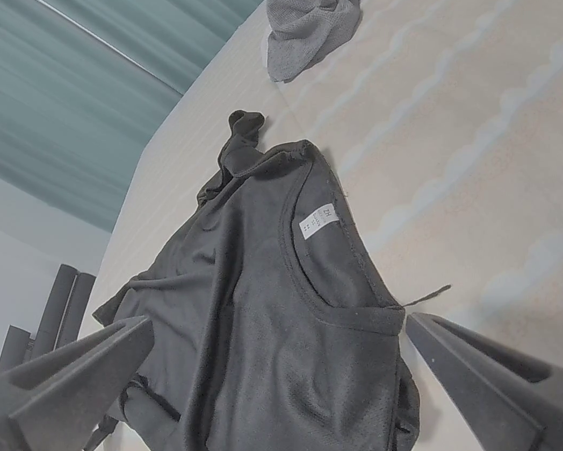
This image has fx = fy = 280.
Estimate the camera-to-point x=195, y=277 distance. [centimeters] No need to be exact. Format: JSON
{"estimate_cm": 34}

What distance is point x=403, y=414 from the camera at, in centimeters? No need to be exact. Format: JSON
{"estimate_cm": 12}

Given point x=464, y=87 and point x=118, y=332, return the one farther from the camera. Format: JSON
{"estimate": "point x=464, y=87"}

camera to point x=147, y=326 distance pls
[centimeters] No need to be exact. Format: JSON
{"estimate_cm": 9}

